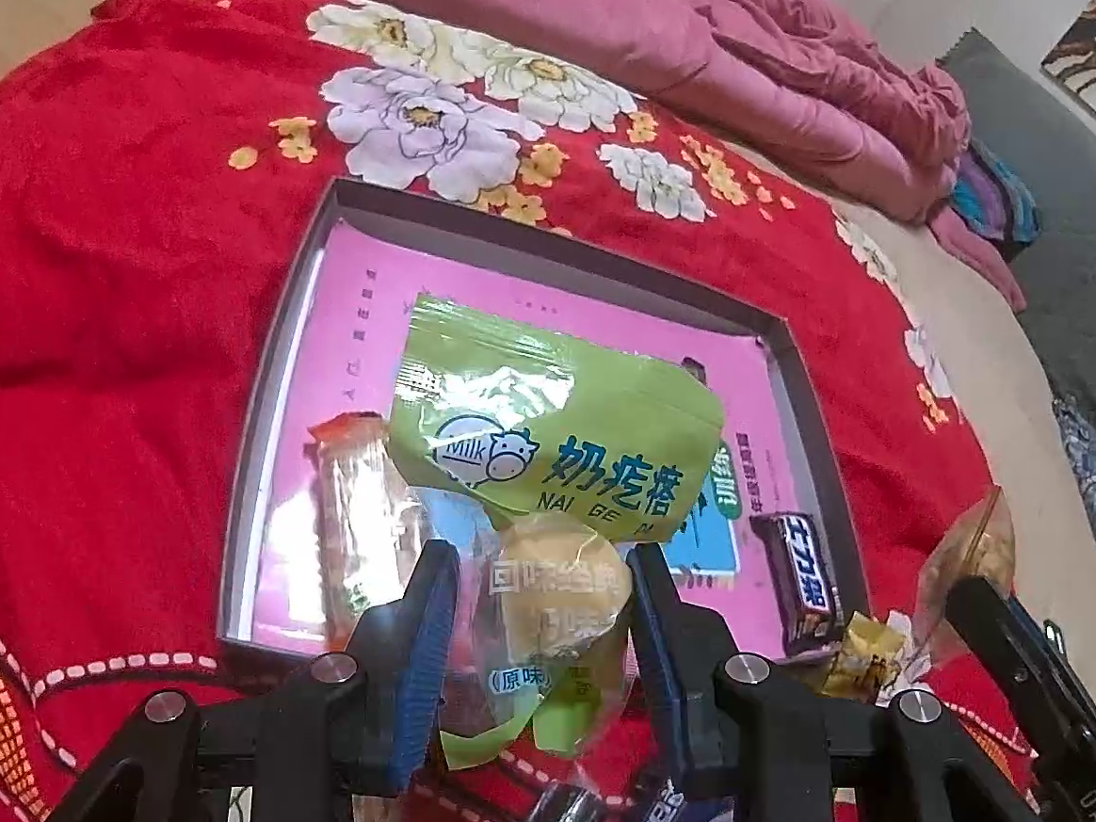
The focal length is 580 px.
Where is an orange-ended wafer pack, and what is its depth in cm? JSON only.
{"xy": [358, 507], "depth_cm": 19.2}
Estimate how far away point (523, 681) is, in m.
0.097
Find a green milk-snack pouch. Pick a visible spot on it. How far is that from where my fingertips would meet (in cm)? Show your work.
Where the fingertips would meet: at (546, 559), depth ≈ 13.1 cm
Green milk-snack pouch: at (560, 437), depth ≈ 10.7 cm
Forward = object depth − fingertip depth = 10.7 − 13.1 = -2.4 cm
Right of the fingertips ≈ 0.3 cm
Down from the fingertips ≈ -2.9 cm
Straight-line distance = √(forward² + right² + down²) = √((-2.4)² + 0.3² + (-2.9)²) = 3.8 cm
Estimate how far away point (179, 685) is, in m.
0.142
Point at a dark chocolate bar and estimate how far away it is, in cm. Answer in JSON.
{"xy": [805, 583], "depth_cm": 27.2}
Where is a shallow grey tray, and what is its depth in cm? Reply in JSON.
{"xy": [278, 366], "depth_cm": 21.9}
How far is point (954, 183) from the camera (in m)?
1.091
